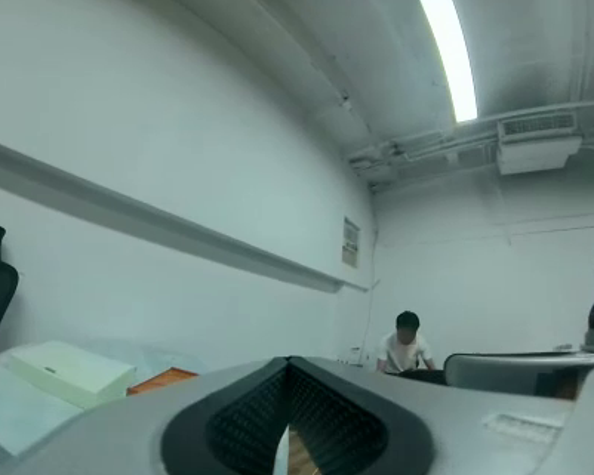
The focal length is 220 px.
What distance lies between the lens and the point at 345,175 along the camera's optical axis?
275.1cm

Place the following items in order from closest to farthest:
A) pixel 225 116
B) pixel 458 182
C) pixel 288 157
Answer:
1. pixel 225 116
2. pixel 288 157
3. pixel 458 182

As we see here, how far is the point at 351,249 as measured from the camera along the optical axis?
264.5 cm

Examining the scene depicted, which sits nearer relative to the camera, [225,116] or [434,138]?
[225,116]

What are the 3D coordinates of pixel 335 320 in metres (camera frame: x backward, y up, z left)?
(-2.452, -0.946, -0.450)

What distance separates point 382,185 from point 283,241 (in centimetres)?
228.2

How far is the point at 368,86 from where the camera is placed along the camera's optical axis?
1.968 metres

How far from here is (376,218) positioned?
128.86 inches

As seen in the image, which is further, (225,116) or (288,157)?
(288,157)

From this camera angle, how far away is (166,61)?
1.080 metres

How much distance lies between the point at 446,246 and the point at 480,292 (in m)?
0.688

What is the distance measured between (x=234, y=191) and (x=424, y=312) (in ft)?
8.302

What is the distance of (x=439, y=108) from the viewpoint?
2022mm

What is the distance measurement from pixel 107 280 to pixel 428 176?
3.588 m

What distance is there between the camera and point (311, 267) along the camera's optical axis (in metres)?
1.964

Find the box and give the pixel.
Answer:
(165, 381)

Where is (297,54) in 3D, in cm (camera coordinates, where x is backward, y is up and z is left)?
(-163.4, 157.2, -2.6)

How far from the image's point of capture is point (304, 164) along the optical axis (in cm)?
207.0
